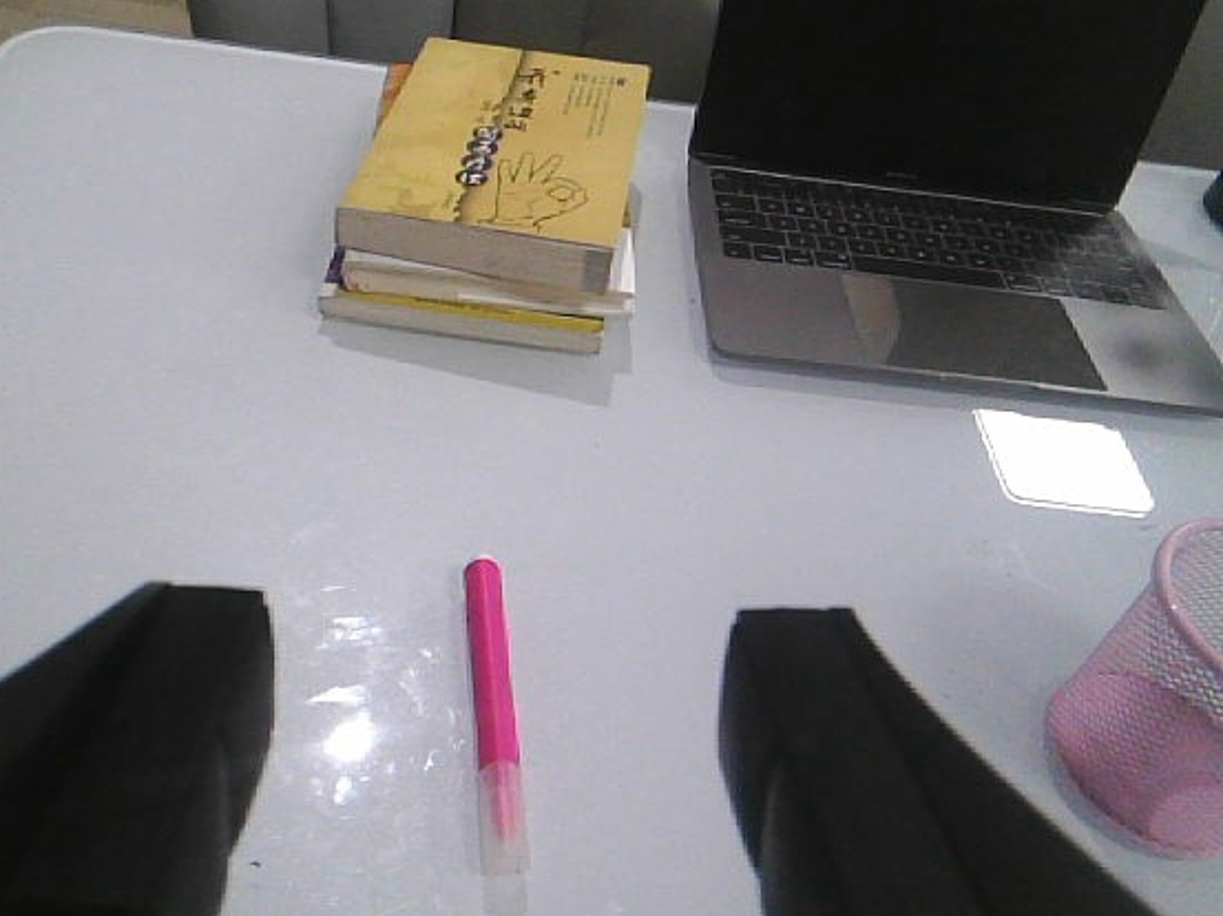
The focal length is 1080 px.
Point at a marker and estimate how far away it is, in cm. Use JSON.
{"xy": [498, 740], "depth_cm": 40.1}
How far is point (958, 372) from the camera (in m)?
0.60
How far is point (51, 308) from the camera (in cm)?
56.4
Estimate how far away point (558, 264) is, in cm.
55.7
